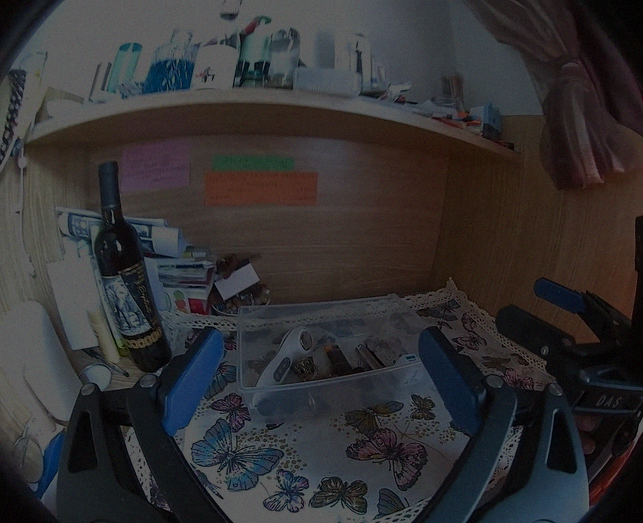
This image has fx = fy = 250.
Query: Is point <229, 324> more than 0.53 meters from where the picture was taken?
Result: No
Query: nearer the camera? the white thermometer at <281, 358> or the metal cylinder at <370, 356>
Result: The white thermometer
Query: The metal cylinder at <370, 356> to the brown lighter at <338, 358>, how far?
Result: 0.056 meters
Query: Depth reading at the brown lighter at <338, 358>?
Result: 0.331 meters
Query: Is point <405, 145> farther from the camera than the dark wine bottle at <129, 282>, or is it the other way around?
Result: Point <405, 145>
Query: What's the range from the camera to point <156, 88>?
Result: 0.173 meters
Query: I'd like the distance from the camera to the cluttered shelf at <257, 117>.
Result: 0.248 meters
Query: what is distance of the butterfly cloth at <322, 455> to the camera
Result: 0.198 meters
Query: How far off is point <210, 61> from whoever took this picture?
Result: 0.177 meters
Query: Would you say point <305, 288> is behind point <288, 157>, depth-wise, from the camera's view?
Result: Yes
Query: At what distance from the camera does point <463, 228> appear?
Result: 0.479 meters
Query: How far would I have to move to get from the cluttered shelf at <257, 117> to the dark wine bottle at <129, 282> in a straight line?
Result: 0.249 meters
